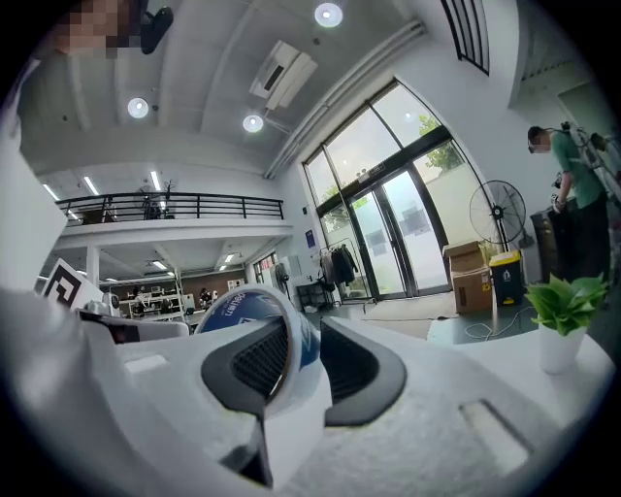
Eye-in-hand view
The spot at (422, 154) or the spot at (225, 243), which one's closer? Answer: Of the spot at (225, 243) and the spot at (422, 154), nearest the camera position is the spot at (422, 154).
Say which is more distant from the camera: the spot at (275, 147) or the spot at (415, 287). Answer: Between the spot at (275, 147) and the spot at (415, 287), the object deeper in the scene is the spot at (275, 147).
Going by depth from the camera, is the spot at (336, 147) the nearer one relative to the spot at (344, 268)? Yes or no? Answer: no
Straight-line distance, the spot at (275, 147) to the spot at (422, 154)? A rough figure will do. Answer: The distance separating the spot at (275, 147) and the spot at (422, 154) is roughly 4.7 m.
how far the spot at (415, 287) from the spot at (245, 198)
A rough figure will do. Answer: The straight-line distance between the spot at (415, 287) and the spot at (245, 198) is 4.8 m.
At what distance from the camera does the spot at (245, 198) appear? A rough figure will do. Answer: The camera is separated from the spot at (245, 198) by 4.1 m.
